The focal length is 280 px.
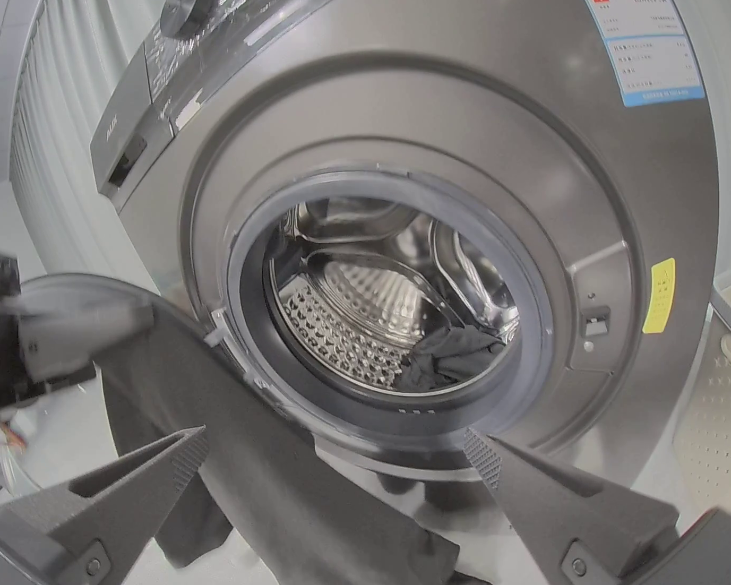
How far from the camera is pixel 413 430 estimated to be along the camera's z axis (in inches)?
12.65

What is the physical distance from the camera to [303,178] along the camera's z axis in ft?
0.63

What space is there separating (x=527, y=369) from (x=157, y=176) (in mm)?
395

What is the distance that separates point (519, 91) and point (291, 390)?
1.237 feet

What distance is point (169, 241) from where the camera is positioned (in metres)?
0.27

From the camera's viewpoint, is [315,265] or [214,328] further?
[315,265]

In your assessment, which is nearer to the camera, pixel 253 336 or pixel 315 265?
pixel 253 336

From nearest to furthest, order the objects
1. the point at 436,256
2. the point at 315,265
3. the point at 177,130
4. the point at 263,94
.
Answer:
1. the point at 263,94
2. the point at 177,130
3. the point at 436,256
4. the point at 315,265

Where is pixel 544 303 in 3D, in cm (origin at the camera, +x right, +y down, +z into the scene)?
(12.4, 0.8, 17.5)

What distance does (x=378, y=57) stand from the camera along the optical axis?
0.13 m

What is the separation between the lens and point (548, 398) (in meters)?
0.21

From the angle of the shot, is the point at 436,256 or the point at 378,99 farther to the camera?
the point at 436,256

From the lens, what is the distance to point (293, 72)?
0.15 metres

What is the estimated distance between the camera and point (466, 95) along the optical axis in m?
0.13

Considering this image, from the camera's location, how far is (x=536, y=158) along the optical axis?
0.454 feet

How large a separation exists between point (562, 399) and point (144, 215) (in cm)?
48.8

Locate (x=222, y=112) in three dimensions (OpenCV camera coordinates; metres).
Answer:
(-0.107, -0.141, 0.172)

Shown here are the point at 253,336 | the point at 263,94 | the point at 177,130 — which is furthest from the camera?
the point at 253,336

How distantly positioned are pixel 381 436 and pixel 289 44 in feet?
1.31

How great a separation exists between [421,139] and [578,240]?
11.7cm

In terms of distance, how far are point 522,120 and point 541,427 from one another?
0.852 feet

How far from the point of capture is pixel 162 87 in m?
0.16

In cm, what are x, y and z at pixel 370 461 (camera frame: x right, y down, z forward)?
(1.3, 24.2, 36.2)
